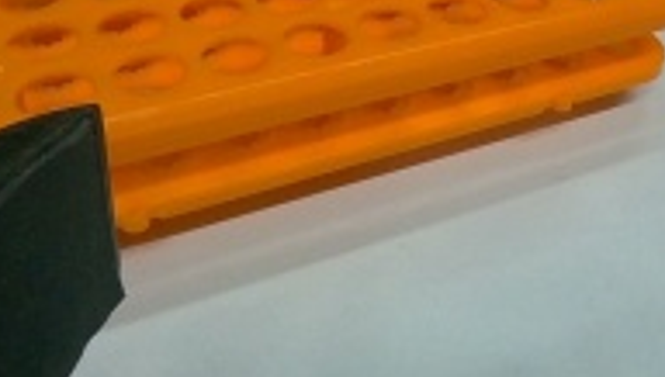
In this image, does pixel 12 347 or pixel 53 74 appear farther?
pixel 53 74

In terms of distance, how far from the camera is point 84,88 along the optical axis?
193 millimetres

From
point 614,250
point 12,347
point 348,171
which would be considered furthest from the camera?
point 348,171

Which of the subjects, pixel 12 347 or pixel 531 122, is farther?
pixel 531 122

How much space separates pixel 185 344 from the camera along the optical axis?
0.648 feet

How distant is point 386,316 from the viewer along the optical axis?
204mm

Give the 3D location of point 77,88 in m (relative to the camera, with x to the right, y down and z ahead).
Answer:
(-0.063, -0.026, 0.193)

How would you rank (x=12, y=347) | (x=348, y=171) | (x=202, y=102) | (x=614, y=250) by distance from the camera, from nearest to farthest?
(x=12, y=347)
(x=202, y=102)
(x=614, y=250)
(x=348, y=171)

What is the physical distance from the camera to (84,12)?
212 millimetres

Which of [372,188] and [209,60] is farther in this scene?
[372,188]

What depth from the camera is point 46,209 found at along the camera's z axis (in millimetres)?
77

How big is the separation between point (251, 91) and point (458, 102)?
0.07 m

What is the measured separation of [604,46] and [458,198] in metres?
0.07

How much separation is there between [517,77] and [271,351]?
112 millimetres

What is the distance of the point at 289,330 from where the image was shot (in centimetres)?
20.0

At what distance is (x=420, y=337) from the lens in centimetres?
19.9

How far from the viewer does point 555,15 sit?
0.22 metres

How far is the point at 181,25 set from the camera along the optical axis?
0.21 m

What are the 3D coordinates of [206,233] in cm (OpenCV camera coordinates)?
(-3.5, 1.2, 22.1)

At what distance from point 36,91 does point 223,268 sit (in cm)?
6.7

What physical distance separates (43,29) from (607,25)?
0.543ft

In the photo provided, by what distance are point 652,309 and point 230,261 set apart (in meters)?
0.12

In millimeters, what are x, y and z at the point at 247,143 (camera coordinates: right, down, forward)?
(-23, -13, 210)
